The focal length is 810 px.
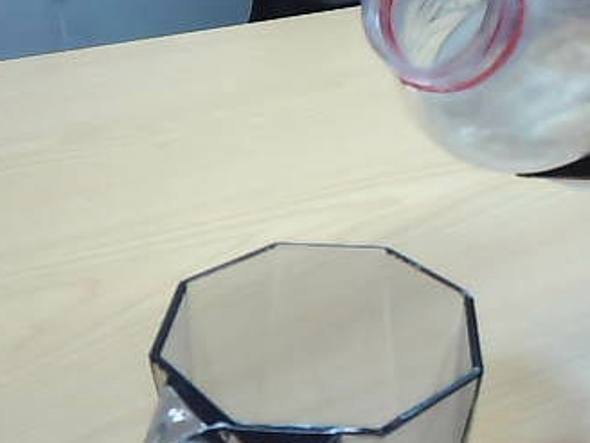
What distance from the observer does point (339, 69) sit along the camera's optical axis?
2.224 ft

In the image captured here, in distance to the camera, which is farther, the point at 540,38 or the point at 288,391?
the point at 288,391

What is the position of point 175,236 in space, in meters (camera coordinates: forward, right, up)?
(0.443, -0.064, -0.008)

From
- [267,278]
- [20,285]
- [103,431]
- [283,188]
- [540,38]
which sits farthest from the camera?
[283,188]

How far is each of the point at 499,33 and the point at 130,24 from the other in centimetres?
185.6

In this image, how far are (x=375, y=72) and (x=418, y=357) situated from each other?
0.476 metres

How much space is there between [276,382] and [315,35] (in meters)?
0.571

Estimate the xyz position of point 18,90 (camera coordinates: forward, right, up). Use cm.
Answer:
(64.2, -20.9, 9.8)

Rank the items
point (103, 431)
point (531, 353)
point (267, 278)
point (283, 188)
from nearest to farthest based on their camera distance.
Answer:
1. point (267, 278)
2. point (103, 431)
3. point (531, 353)
4. point (283, 188)

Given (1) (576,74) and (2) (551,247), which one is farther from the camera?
(2) (551,247)

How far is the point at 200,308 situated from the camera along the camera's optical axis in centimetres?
21.3

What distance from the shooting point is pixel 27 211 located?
1.544 ft

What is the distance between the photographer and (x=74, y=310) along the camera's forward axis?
0.384 metres

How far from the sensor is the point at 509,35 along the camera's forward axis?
17.5cm

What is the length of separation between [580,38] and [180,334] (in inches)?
4.72

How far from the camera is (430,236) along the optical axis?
439mm

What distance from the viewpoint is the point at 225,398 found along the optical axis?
0.231 m

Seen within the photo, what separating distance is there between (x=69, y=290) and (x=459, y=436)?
259 millimetres

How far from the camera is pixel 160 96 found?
627mm

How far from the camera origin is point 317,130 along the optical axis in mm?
567

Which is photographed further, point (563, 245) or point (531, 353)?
point (563, 245)

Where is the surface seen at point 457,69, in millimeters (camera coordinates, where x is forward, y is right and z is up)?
(175, 35, 32)

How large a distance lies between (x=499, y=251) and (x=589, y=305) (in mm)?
61
